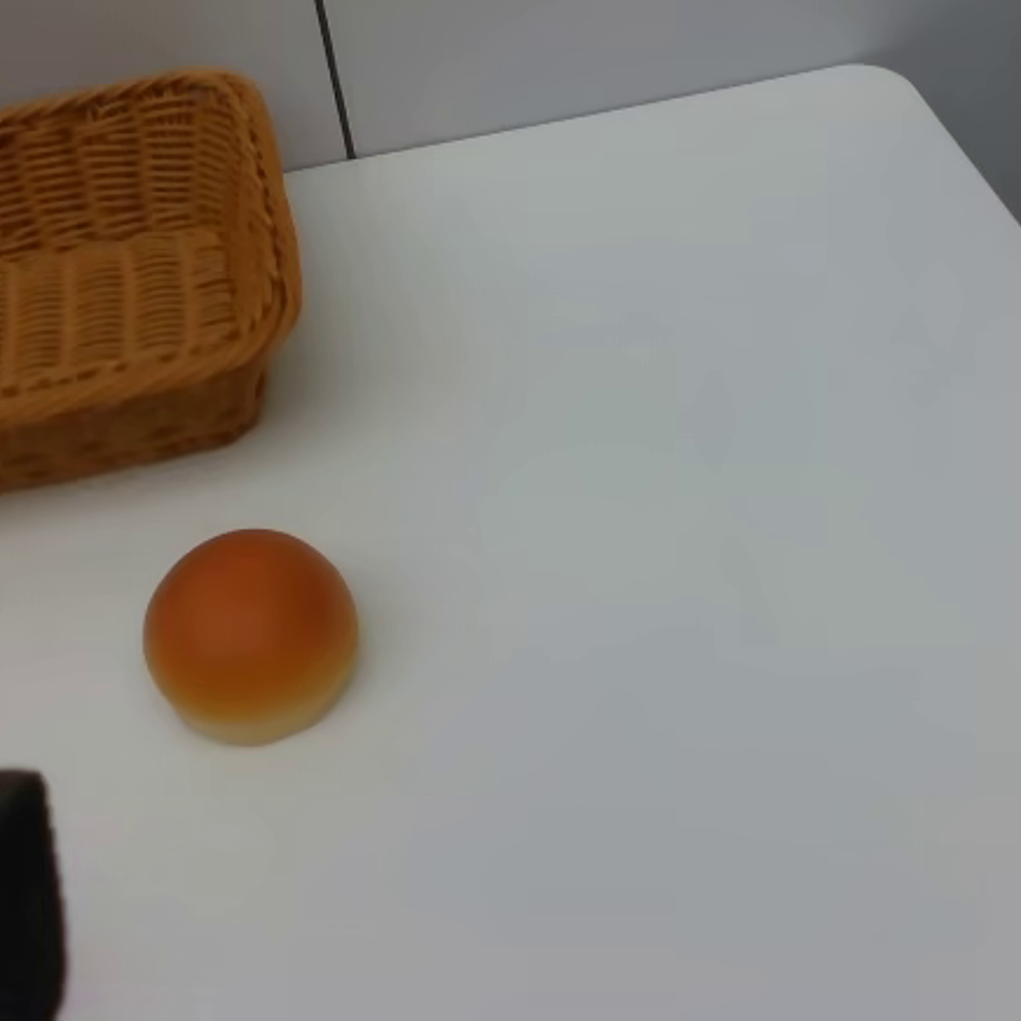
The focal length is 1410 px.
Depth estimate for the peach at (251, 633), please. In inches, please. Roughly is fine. 17 inches
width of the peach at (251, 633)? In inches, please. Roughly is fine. 3 inches
